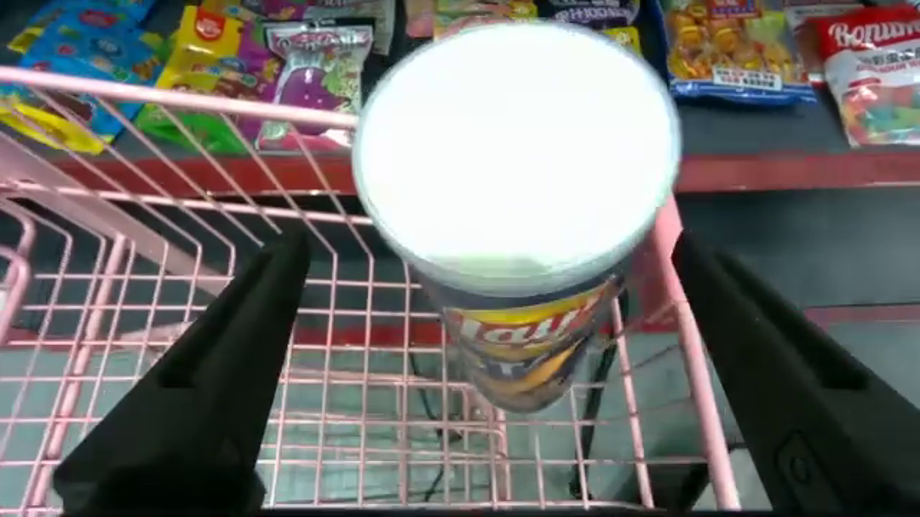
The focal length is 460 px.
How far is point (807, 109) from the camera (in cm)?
50.6
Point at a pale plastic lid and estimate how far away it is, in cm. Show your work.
Position in the image: (515, 152)
Edge pixels: (352, 158), (679, 158)
Span in pixels = 679 - 352 = 327 px
Real span ~ 7.2 cm
Distance = focal length * real span / span in pixels = 460 * 7.2 / 327 = 10.1 cm
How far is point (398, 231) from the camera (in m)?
0.10
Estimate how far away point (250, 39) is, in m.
0.51
